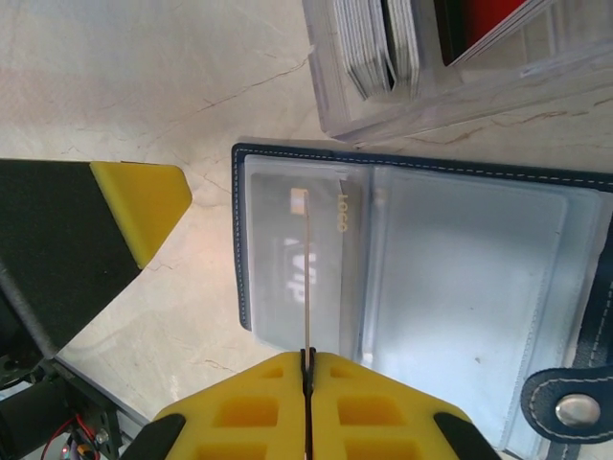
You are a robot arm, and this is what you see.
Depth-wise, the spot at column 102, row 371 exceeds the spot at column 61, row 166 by 0.264 m.
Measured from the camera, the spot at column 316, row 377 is 0.076 m away.
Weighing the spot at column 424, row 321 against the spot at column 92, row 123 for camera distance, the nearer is the spot at column 424, row 321.
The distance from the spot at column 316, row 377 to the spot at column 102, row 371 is 0.370 m.
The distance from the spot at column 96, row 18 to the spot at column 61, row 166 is 0.190 m.
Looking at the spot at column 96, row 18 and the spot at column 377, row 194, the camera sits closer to the spot at column 377, row 194.
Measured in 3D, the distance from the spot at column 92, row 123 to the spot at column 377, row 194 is 0.227 m.
